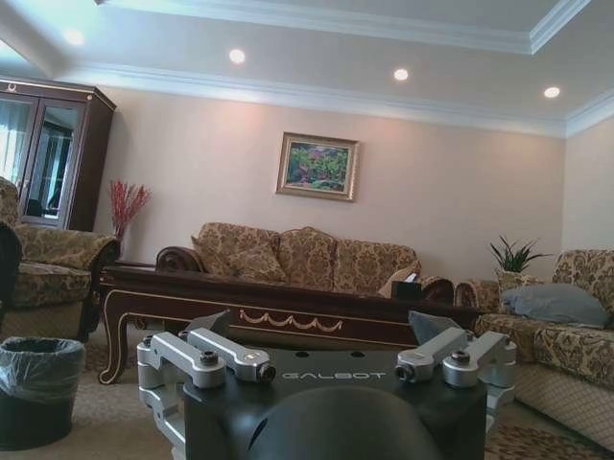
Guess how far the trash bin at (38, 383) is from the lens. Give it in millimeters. 1068 mm
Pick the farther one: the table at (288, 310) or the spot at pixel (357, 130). The spot at pixel (357, 130)
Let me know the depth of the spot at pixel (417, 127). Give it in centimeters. 396.0 cm
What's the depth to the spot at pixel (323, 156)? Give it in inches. 153.4 in
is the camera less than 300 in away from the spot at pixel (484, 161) Yes
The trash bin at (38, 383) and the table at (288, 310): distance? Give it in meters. 0.922 m
